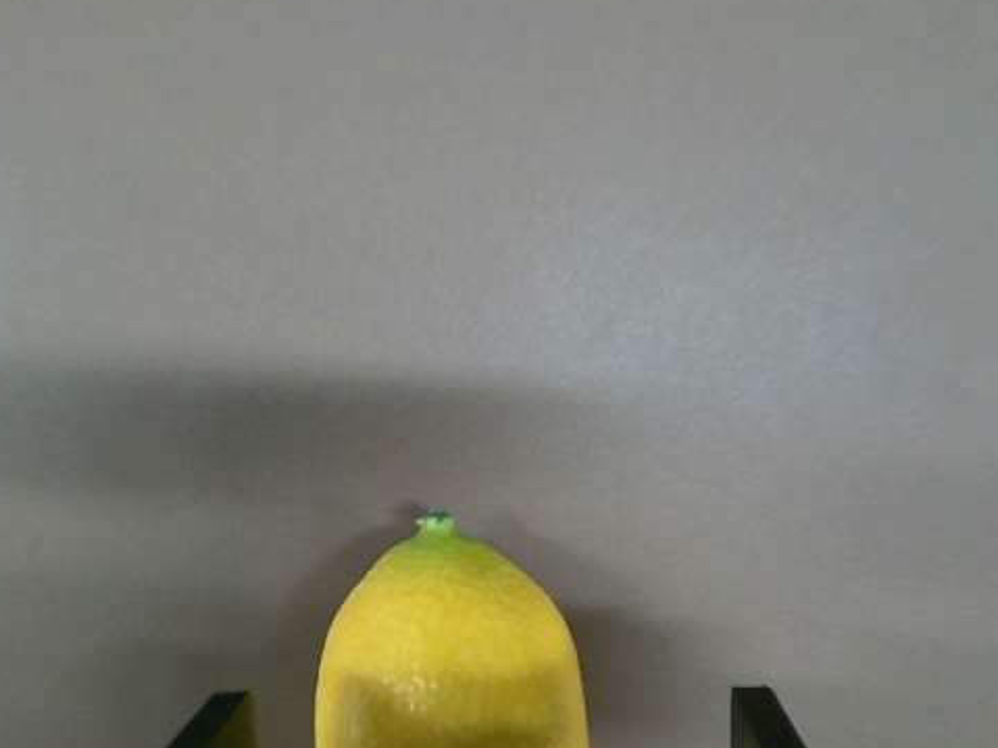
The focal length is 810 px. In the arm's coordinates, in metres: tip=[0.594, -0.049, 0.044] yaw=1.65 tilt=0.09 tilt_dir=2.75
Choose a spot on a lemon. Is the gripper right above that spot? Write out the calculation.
Lemon: pixel (451, 717)
Where the gripper would land: (495, 700)
Offset right in the picture ≈ -0.008 m
Offset up in the picture ≈ 0.001 m
Picture right, in the arm's axes = (cos(yaw), sin(yaw)) = (cos(1.65), sin(1.65)) = (-0.079, 0.997)
Picture up, in the arm's axes = (-sin(yaw), cos(yaw)) = (-0.997, -0.079)
Move = offset right · picture right + offset up · picture up = -0.008 · (-0.079, 0.997) + 0.001 · (-0.997, -0.079) = (0.000, -0.008) m
Target = tip + move = (0.594, -0.049) + (0.000, -0.008) = (0.594, -0.057) m
Length of the move = √(0.000² + (-0.008)²) = 0.008 m
Lined up (within 0.02 m)? 0.008 < 0.02, so yes
